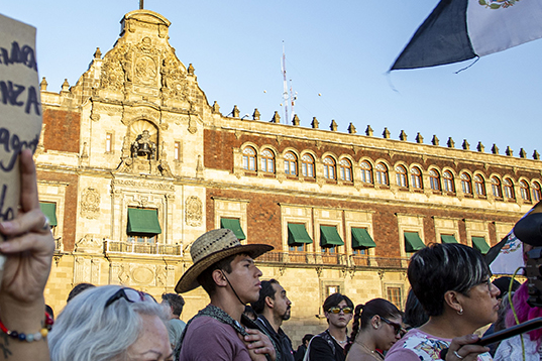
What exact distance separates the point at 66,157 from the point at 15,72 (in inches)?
888

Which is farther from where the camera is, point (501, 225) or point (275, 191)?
point (501, 225)

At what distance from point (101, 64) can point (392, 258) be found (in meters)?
15.0

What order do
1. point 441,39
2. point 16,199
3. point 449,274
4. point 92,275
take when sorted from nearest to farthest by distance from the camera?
point 16,199
point 449,274
point 441,39
point 92,275

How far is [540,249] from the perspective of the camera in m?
2.50

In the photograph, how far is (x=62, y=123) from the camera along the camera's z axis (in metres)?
23.2

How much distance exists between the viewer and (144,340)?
2.03m

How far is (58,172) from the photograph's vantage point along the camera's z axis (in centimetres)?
2256

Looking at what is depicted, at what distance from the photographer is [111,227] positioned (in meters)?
22.8

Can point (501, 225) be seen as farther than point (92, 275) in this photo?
Yes

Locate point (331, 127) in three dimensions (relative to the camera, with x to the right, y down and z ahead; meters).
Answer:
(2.63, -2.47, 30.39)

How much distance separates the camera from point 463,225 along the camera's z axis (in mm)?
31956

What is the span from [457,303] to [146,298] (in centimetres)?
164

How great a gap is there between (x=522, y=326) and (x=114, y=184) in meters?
22.1

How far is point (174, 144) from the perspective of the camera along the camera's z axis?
986 inches

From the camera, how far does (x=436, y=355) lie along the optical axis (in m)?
3.26

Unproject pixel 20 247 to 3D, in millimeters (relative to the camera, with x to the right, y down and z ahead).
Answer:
(-544, 147, 1347)

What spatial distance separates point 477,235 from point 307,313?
34.1 feet

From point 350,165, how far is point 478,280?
2707cm

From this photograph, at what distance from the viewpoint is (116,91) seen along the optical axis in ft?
79.2

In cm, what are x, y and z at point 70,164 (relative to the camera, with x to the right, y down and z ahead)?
(-740, -56, 2292)

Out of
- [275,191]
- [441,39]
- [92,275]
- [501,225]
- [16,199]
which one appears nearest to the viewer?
[16,199]

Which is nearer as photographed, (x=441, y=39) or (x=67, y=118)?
(x=441, y=39)
